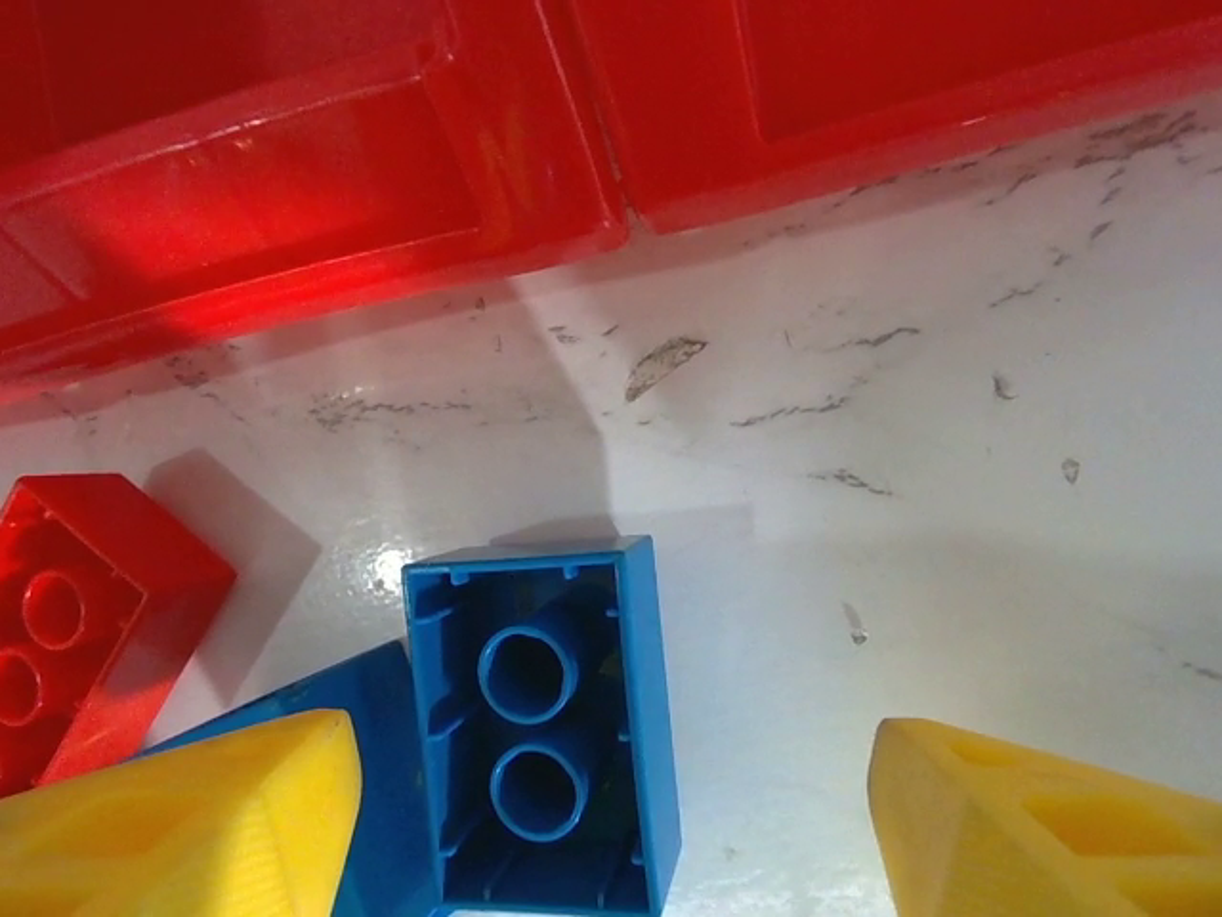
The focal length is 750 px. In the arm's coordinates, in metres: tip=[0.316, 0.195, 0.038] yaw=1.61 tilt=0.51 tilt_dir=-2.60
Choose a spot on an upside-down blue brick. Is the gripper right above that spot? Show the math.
Upside-down blue brick: at (545, 747)
Going straight down, the gripper lands at: (630, 735)
Gap right in the picture ≈ -0.012 m
Gap up in the picture ≈ -0.003 m
Picture right, in the arm's axes = (cos(yaw), sin(yaw)) = (cos(1.61), sin(1.61)) = (-0.039, 0.999)
Picture up, in the arm's axes = (-sin(yaw), cos(yaw)) = (-0.999, -0.039)
Move = gap right × picture right + gap up × picture up = -0.012 × (-0.039, 0.999) + (-0.003) × (-0.999, -0.039) = (0.003, -0.012) m
New position = tip + move = (0.316, 0.195) + (0.003, -0.012) = (0.319, 0.183) m
Distance to move = √(0.003² + (-0.012)²) = 0.012 m
Lined up (within 0.02 m)? 0.012 < 0.02, so yes
